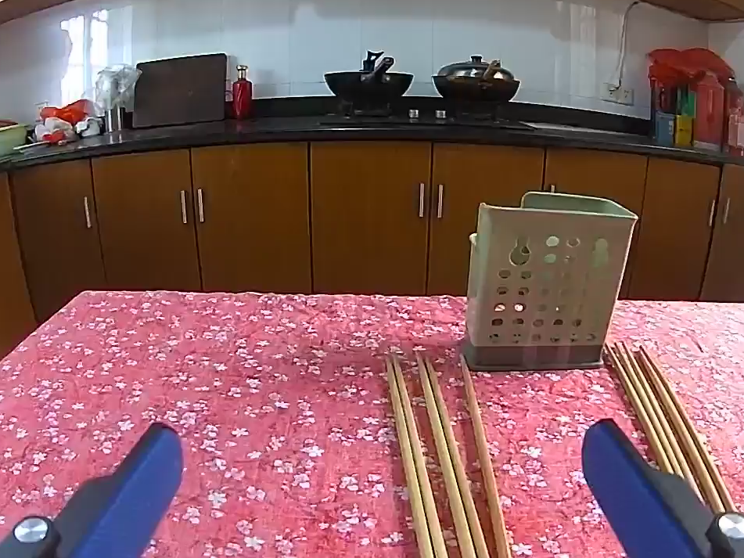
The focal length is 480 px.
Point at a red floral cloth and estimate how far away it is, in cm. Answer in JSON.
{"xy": [246, 408], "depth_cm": 34.5}
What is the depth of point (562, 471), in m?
0.285
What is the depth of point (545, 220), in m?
0.350
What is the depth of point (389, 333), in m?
0.467
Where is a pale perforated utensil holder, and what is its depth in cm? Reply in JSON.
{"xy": [548, 284], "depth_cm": 37.4}
